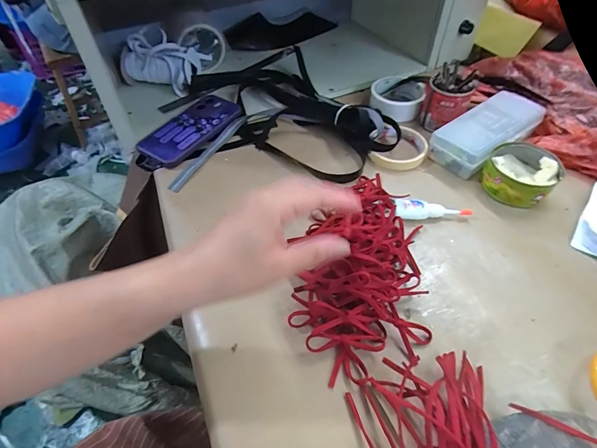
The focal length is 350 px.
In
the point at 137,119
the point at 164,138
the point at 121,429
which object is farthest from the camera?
the point at 137,119

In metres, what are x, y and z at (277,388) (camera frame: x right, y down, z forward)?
(-0.019, 0.149, 0.321)

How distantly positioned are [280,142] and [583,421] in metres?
0.463

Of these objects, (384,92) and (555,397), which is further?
(384,92)

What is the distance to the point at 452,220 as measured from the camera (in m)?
0.439

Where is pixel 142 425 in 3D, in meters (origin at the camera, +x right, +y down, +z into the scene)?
(-0.171, 0.220, 0.384)

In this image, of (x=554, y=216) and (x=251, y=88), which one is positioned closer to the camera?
(x=554, y=216)

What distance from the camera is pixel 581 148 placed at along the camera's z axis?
1.527 ft

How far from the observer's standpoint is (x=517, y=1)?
1.923ft

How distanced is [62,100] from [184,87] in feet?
4.191

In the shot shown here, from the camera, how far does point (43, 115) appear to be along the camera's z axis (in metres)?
1.561

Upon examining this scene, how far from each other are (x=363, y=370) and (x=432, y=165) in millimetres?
312

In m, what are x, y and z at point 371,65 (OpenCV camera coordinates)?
(0.183, -0.398, 0.883)

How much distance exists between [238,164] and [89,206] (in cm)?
44.9

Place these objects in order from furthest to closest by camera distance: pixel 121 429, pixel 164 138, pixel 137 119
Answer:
pixel 137 119 → pixel 164 138 → pixel 121 429

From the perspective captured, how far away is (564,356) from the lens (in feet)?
1.096

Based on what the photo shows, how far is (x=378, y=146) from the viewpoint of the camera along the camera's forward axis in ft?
1.681

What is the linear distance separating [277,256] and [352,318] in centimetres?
13.5

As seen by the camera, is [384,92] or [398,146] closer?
[398,146]

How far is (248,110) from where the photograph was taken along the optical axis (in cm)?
56.1

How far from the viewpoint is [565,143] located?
475 millimetres

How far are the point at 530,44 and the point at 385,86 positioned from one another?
0.775 feet

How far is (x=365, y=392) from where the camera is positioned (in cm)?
31.7
